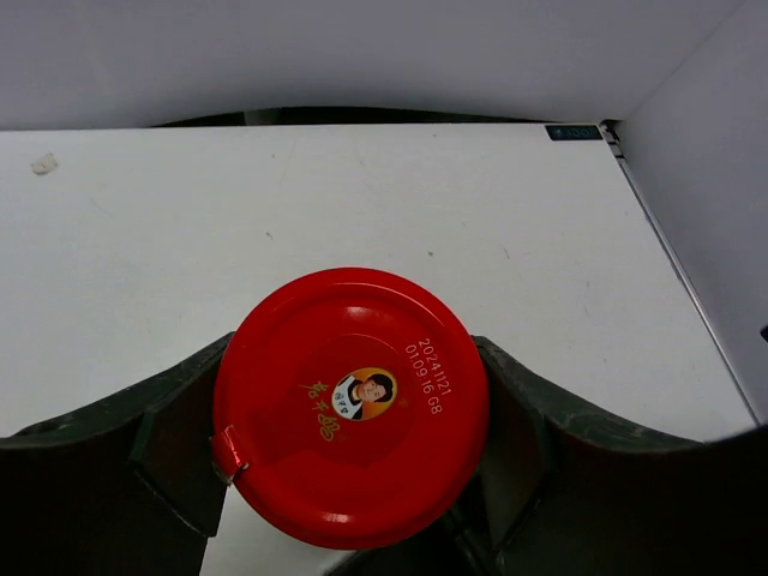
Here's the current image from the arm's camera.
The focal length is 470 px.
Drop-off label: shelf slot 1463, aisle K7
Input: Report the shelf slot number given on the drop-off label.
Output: The shelf slot number is 1463.
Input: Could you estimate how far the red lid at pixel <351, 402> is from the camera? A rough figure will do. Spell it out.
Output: One hundred eleven millimetres
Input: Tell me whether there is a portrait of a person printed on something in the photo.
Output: Yes, there is a small portrait of a person.
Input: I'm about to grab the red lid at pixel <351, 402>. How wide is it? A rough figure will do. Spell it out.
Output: Sixty-five millimetres
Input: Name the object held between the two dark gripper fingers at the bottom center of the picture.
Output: A jar with a red lid
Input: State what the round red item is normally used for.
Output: Closing and sealing a jar
